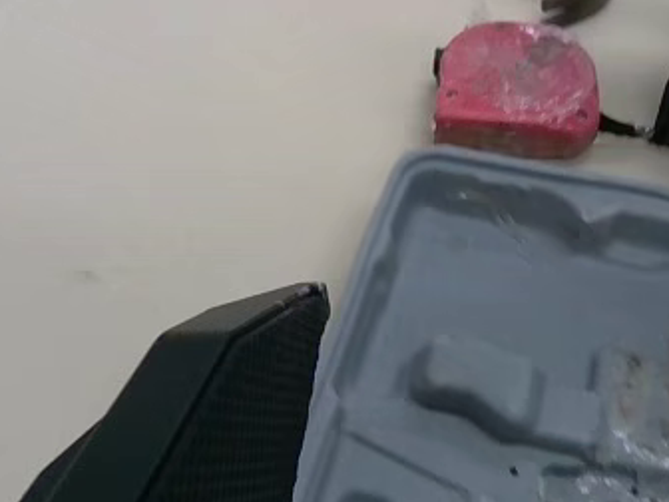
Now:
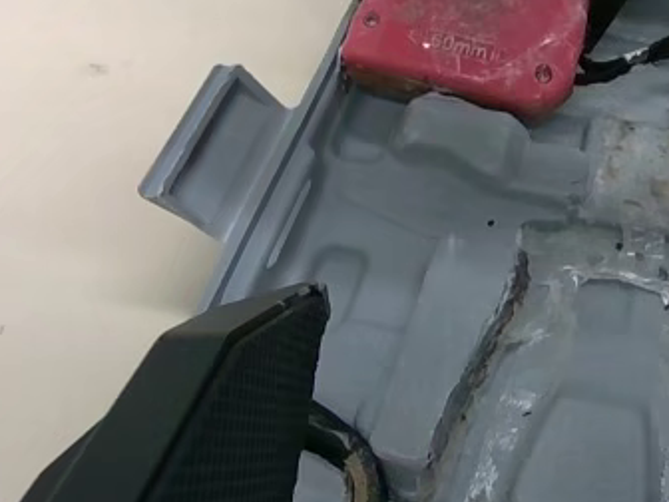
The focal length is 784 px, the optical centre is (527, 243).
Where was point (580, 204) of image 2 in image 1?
[596, 449]
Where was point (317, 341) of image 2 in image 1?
on the gripper
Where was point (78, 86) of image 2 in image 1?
[64, 292]
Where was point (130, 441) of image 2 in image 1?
on the gripper
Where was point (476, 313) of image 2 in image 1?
out of view
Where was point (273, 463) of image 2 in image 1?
on the gripper
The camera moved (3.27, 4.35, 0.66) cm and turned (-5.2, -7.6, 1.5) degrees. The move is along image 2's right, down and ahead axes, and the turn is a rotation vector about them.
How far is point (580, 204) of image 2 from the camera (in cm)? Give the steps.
Same point in image 1: (596, 449)
Lens distortion: small
Without the rotation = (596, 449) rotated by (5.2, 7.6, -1.5) degrees = (705, 375)
Disparity in y = 375 - 204 = 171 px
Pixels from centre = 375 - 243 = 132 px
Depth = (focal length * move down - pixels from centre * move ahead) / disparity = (784 * 4.35 - 132 * 0.66) / 171 = (3410.4 - 87.12) / 171 = 3323.28 / 171 = 19.4 cm
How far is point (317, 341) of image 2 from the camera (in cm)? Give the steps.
Same point in image 1: it moves with the camera, so can't triangulate
Depth: about 10.1 cm
